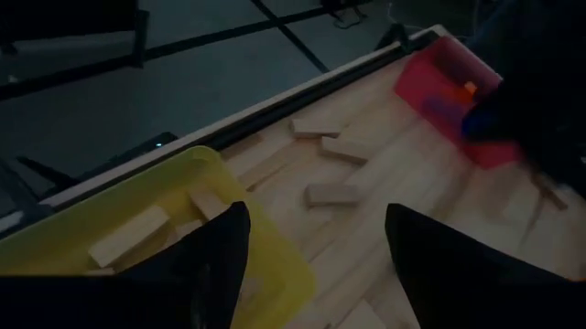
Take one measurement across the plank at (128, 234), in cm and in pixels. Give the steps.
True span ≈ 2.6 cm
Opposite edges: (122, 226), (137, 247)
Apparent span = √((137 − 122)² + (247 − 226)²) = 26 px
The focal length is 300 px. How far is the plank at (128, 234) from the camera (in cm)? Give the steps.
Depth = focal length × true span ÷ apparent span = 300 × 2.6 ÷ 26 = 30.0 cm
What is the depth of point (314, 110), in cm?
48.0
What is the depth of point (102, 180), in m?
0.31
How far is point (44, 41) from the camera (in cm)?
136.8
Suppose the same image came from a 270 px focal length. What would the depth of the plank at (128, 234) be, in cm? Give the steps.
Depth = focal length × true span ÷ apparent span = 270 × 2.6 ÷ 26 = 27.0 cm
